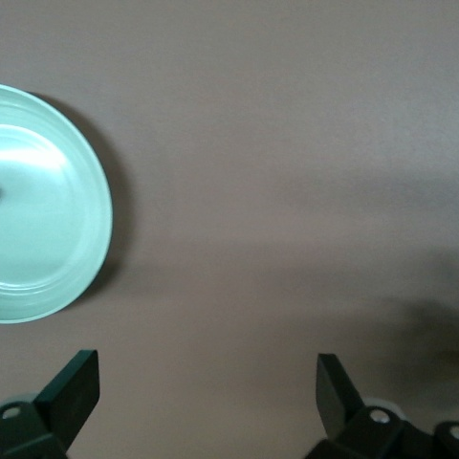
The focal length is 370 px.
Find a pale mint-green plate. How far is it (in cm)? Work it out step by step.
Location: (9, 262)
Edge pixels: (17, 90), (17, 321)
Size in pixels = 321 − 90 = 231 px
Real size ≈ 19.3 cm
Depth = focal length × real size ÷ size in pixels = 370 × 19.3 ÷ 231 = 30.9 cm
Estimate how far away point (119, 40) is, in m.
0.30
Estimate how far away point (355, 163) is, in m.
0.32
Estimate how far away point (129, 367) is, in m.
0.36
